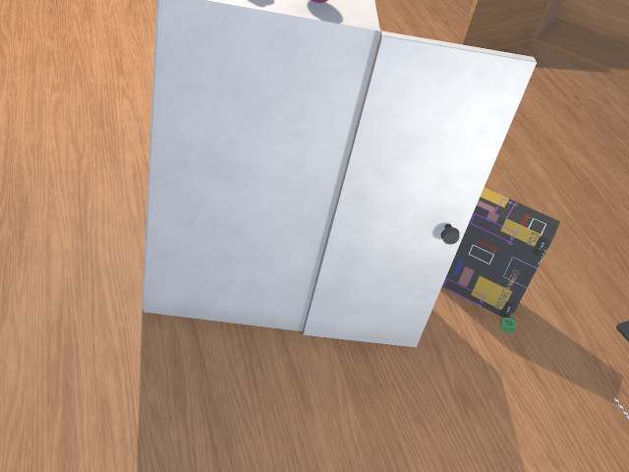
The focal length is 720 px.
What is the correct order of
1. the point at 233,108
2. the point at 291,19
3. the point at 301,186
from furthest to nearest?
1. the point at 301,186
2. the point at 233,108
3. the point at 291,19

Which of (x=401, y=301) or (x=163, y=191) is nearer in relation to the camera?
(x=163, y=191)

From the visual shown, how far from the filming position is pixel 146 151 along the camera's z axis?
1.545 metres

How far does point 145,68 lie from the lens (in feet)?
5.944

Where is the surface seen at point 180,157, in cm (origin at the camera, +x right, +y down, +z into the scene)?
(-18.7, -10.9, 100.3)

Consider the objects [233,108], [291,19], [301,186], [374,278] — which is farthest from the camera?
[374,278]

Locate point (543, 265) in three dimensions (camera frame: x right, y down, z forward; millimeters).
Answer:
(481, 63, 1504)

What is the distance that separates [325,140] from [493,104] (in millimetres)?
228

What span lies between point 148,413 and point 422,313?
0.466 m

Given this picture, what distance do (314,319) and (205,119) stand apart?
407mm

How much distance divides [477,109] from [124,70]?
111.1 cm

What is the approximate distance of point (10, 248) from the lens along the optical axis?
1.256m

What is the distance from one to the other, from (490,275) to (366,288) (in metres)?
0.294

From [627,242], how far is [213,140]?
1.074 metres

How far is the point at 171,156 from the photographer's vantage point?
3.286 feet

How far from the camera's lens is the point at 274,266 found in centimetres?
113.8

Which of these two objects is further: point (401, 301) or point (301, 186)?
point (401, 301)

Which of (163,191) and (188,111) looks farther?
(163,191)

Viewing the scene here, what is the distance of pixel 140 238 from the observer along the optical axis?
4.386ft

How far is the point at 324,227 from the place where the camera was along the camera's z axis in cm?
108.7

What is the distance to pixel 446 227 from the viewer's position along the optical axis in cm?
106.8

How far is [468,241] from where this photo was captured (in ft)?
4.296

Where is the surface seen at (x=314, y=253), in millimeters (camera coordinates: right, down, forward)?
(-1, 27, 1120)
